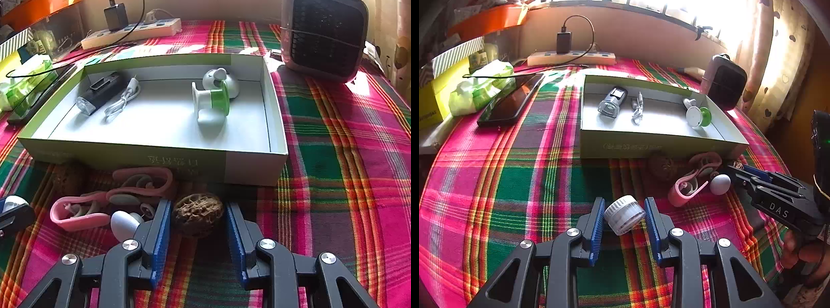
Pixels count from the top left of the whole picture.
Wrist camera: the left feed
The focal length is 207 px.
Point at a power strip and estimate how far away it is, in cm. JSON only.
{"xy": [155, 30], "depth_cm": 37.5}
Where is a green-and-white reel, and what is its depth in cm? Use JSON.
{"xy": [211, 99], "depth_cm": 17.5}
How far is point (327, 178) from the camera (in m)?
0.14
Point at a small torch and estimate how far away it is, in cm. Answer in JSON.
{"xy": [97, 95], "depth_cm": 21.1}
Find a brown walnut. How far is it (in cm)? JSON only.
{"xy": [198, 218], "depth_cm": 10.6}
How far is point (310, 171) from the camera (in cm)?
14.3
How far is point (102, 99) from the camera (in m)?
0.22
